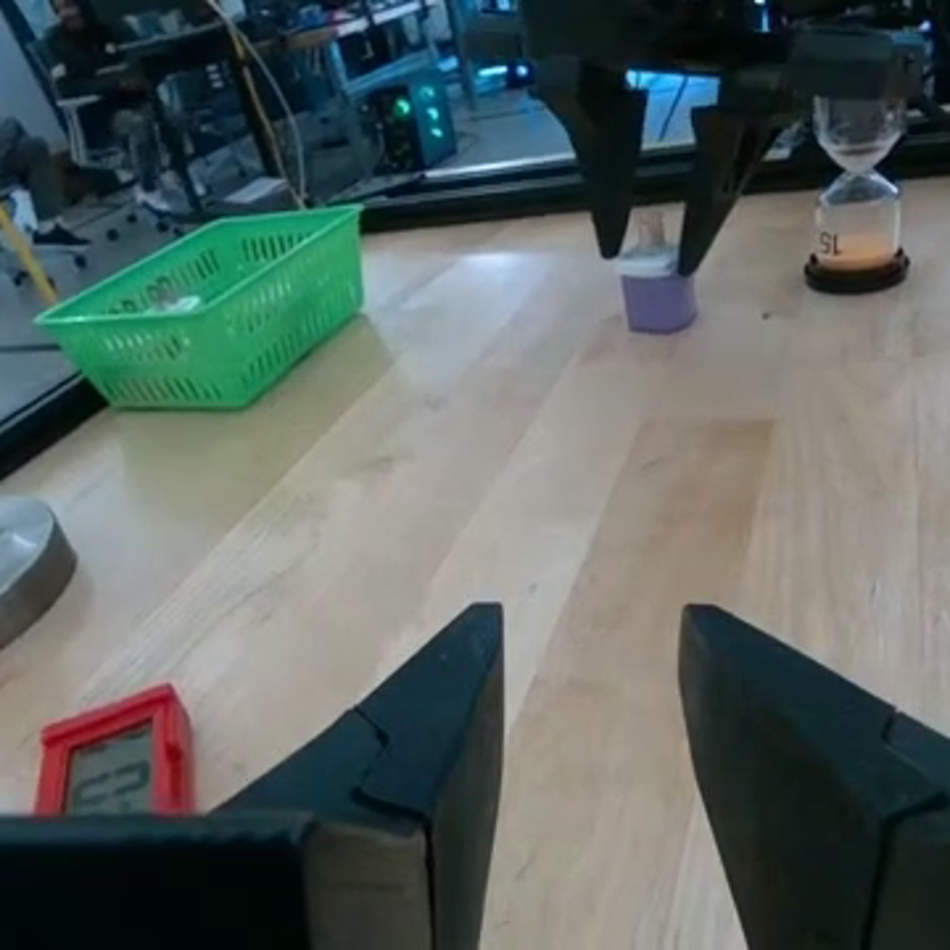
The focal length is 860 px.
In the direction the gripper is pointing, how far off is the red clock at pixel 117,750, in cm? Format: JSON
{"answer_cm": 8.3}

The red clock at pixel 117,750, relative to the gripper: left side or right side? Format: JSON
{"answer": "left"}

